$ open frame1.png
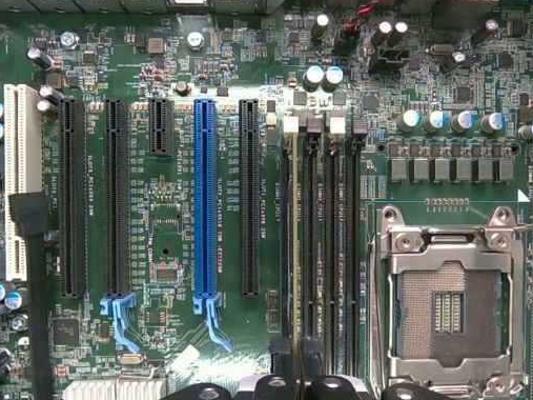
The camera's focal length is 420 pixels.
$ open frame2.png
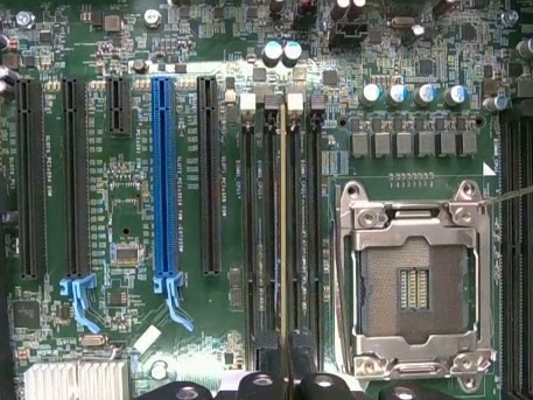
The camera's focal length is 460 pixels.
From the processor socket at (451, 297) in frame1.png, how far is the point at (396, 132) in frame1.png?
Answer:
8.4 cm
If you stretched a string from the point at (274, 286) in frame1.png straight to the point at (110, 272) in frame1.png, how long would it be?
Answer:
7.6 cm
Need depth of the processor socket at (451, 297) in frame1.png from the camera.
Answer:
19.5 cm
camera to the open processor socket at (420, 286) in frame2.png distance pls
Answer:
22.0 cm
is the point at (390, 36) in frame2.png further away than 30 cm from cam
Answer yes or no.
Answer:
No
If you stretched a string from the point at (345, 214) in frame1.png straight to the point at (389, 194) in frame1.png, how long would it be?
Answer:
2.4 cm
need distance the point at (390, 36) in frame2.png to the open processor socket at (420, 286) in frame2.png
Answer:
12.0 cm
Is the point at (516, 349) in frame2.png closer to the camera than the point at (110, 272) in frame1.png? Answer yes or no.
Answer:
No
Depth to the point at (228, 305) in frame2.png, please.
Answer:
21.7 cm
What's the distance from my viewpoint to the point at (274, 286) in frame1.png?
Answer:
19.6 cm
